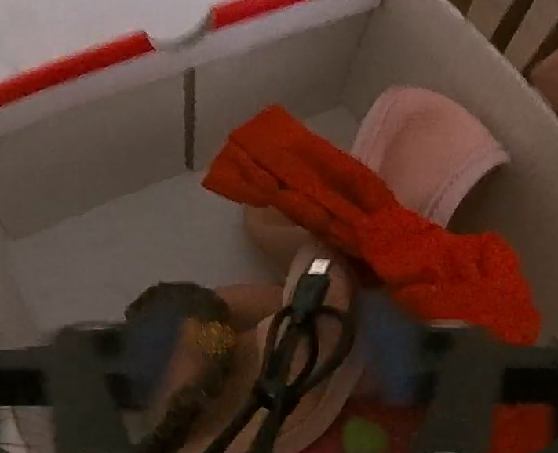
From where the picture was taken, point 23,270 is about 269 millimetres away.
Relative to the camera, point 205,324 sits at a depth of 221 millimetres.
The scene depth at point 20,375 is 86 millimetres.
In this image, the depth of point 448,101 is roughly 236 millimetres.
The z-distance from the camera to point 210,67 is 241 millimetres.
